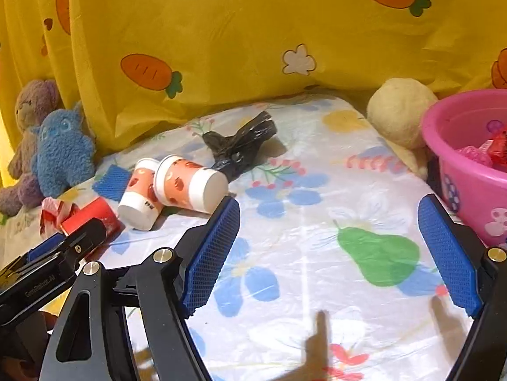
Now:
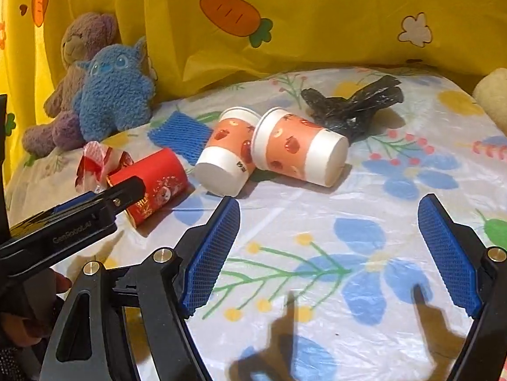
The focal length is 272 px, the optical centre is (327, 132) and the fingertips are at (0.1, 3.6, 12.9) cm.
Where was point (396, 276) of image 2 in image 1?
[253, 279]
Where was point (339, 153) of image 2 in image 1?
[215, 186]
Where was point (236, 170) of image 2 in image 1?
[145, 209]
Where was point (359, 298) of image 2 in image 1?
[224, 297]
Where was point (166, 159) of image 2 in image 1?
[100, 205]
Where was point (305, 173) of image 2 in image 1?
[192, 205]
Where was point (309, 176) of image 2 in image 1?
[195, 207]
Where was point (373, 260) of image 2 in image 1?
[238, 268]
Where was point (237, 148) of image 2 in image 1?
[144, 191]
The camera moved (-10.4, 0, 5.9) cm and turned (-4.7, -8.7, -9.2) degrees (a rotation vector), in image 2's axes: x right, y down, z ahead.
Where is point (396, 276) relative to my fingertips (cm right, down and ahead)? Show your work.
Same point in image 1: (253, 279)
Lens distortion: too large to triangulate
Depth ≈ 17.8 cm
Right of the camera ≈ 5.2 cm
Down from the camera ≈ 10.7 cm
Offset = (right, down, depth) - fingertips = (5.2, 10.7, 17.8) - (0.1, 3.6, 12.9) = (5.1, 7.1, 4.9) cm
Is that point where the fingertips would close? no
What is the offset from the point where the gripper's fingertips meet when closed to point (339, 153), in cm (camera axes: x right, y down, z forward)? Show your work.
Same point in image 1: (215, 186)
Lens distortion: too large to triangulate
Depth ≈ 26.3 cm
Right of the camera = (x - centre x) × depth / focal length = (339 - 327) × 26.3 / 272 = 1.2 cm
Down from the camera = (y - centre y) × depth / focal length = (153 - 132) × 26.3 / 272 = 2.0 cm
Offset = (right, down, depth) - fingertips = (1.2, 2.0, 26.3) - (0.1, 3.6, 12.9) = (1.1, -1.6, 13.4) cm
Is that point where the fingertips would close? no
